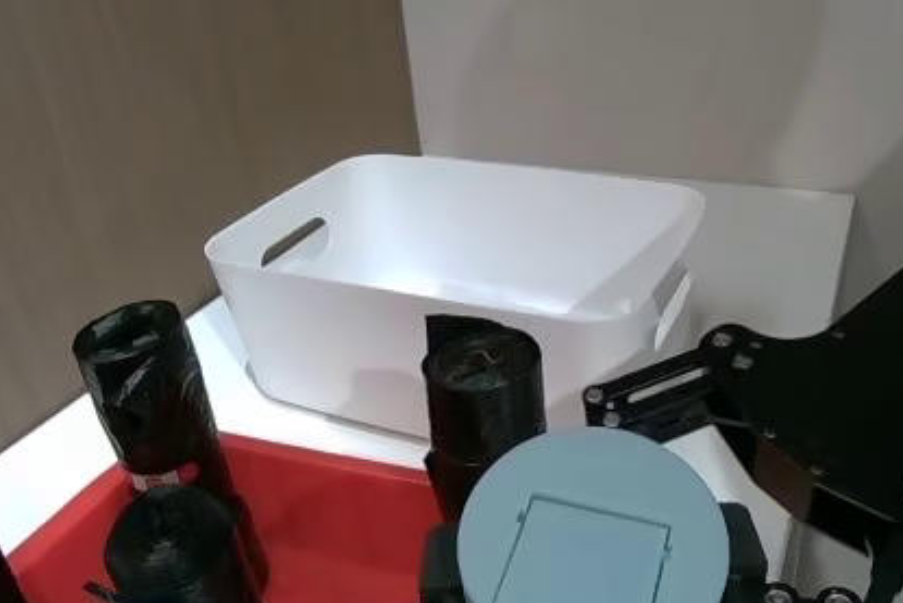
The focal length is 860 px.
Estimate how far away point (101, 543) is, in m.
0.411
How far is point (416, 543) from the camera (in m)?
0.433
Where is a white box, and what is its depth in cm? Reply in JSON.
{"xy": [488, 268], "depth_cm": 69.9}
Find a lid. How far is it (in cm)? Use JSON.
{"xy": [592, 584], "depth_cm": 15.6}
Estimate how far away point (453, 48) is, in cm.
93.5
